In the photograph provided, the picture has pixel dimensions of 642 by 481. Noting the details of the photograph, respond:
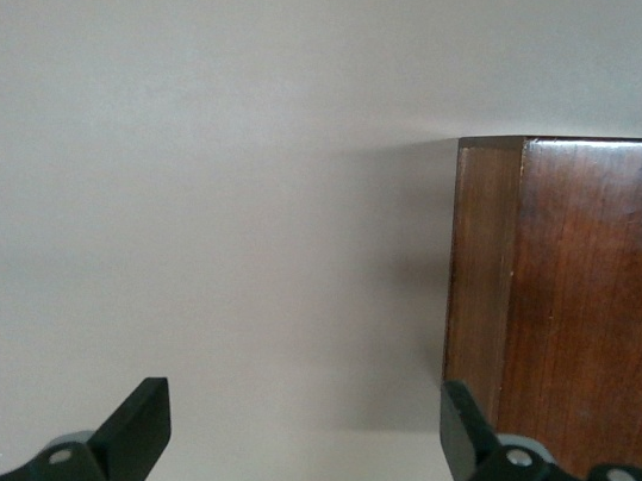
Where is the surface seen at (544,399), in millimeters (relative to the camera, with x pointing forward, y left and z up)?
(406, -199, -142)

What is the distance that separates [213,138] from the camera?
1.913 ft

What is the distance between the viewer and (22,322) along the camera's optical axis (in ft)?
2.123

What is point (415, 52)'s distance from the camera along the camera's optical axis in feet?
1.805

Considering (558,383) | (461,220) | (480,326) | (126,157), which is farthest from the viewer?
(126,157)

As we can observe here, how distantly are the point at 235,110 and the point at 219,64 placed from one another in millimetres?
57

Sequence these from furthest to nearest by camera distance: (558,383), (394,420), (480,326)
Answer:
(394,420) → (480,326) → (558,383)

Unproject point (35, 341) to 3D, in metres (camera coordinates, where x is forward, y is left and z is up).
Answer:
(0.652, 0.398, -0.140)

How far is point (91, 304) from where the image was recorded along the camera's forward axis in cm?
63.7

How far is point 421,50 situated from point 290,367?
447 millimetres

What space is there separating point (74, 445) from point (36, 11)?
0.620 metres

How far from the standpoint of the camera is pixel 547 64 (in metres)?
0.546

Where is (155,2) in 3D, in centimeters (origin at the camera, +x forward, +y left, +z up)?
(55.2, 20.0, 28.7)

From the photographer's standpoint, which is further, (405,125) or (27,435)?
(27,435)

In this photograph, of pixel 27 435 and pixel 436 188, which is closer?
pixel 436 188

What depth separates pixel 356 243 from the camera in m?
0.603

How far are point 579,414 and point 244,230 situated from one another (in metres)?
0.422

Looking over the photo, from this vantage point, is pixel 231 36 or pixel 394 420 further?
pixel 394 420

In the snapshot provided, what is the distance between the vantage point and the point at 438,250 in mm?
600

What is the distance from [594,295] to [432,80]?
313 millimetres

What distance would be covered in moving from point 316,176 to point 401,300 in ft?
0.655

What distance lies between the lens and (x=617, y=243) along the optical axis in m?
0.375

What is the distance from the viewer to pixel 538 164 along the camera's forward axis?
36.6cm
